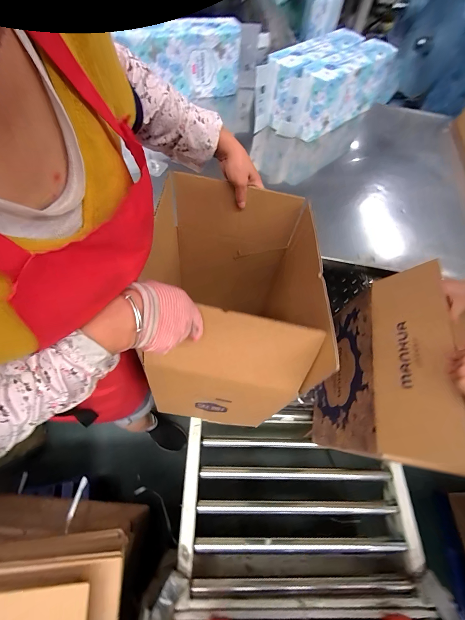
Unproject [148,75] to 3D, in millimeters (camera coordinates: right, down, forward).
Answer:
(-116, -323, 366)

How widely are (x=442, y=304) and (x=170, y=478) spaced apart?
4.028 feet

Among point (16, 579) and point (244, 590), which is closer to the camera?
point (16, 579)

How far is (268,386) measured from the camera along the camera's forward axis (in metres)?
0.44

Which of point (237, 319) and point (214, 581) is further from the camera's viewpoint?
point (214, 581)

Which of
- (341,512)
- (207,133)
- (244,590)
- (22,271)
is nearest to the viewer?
(22,271)

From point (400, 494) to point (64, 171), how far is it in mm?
975

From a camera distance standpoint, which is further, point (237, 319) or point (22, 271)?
point (237, 319)

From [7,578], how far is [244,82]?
4.606 feet

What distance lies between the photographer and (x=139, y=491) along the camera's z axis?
110.3 cm

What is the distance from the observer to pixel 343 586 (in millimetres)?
647

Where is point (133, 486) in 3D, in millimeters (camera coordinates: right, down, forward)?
(-427, 757, 1146)

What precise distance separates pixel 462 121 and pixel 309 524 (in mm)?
1589

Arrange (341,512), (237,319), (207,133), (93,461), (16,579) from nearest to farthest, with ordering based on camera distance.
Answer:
(237,319) < (207,133) < (16,579) < (341,512) < (93,461)

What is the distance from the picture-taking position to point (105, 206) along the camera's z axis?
0.25m

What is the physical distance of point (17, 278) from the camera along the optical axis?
17.0 cm

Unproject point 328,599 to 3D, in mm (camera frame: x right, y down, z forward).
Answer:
(225, 681, 627)

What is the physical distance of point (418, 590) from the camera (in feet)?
2.02

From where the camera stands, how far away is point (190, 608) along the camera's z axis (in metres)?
0.59

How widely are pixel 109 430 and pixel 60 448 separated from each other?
193 millimetres

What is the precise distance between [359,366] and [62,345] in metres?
0.55

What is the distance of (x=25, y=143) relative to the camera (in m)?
0.18

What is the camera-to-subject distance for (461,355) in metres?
0.41
